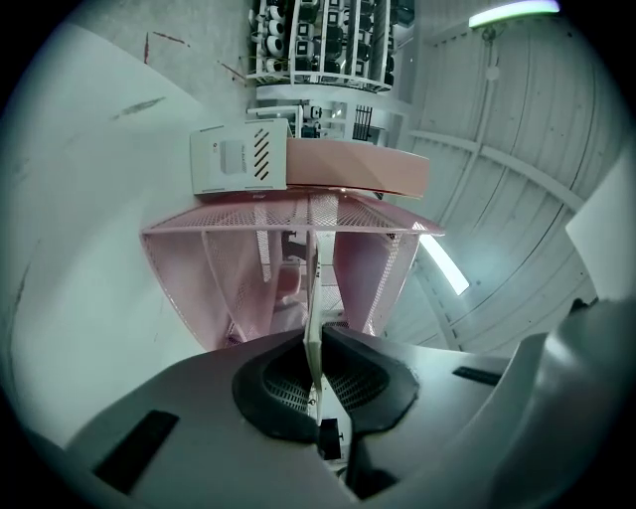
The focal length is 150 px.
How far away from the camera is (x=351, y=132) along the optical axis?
11.279 ft

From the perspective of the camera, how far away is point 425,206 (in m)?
2.228

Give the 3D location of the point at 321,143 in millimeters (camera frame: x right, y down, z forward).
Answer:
(3, -131, 154)

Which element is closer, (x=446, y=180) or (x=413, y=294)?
(x=446, y=180)

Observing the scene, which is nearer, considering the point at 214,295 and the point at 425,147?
the point at 214,295

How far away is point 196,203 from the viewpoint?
163 millimetres

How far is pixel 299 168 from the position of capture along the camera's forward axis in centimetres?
16.6

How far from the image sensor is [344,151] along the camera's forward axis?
16.0 centimetres

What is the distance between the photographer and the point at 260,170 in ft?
0.510

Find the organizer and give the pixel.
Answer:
(229,267)

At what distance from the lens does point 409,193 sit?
19.0cm

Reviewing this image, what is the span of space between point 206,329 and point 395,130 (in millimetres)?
4736

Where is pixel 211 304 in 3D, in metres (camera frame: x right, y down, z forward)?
(-0.167, 0.079, 0.198)

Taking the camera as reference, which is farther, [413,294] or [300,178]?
[413,294]

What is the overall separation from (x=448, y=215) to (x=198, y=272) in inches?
103.75

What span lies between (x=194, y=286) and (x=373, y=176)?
0.904 ft

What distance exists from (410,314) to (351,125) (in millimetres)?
4826

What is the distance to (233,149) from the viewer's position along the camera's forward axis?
0.458ft
